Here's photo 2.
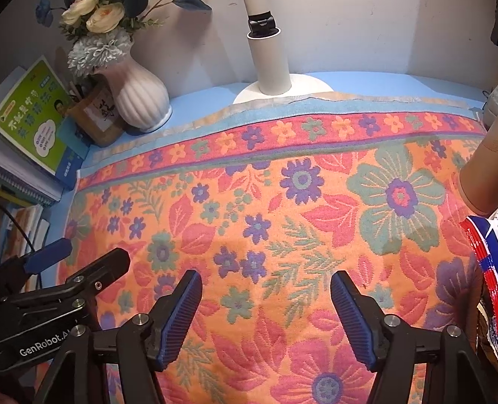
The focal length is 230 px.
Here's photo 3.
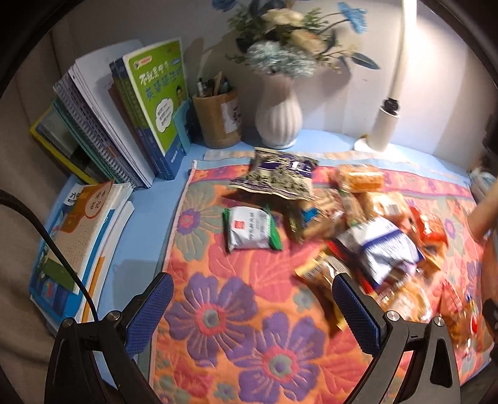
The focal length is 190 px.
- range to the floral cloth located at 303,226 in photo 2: 23 centimeters
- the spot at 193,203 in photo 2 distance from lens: 27 centimeters
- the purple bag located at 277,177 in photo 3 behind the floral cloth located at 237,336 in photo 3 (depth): 6 centimeters
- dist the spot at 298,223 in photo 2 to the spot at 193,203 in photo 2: 13 centimeters
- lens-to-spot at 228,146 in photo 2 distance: 29 centimeters
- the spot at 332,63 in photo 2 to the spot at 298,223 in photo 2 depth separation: 11 centimeters
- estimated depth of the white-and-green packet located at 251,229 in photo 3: 24 centimeters
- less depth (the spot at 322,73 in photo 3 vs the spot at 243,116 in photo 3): the spot at 322,73 in photo 3
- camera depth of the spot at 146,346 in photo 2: 6 centimeters
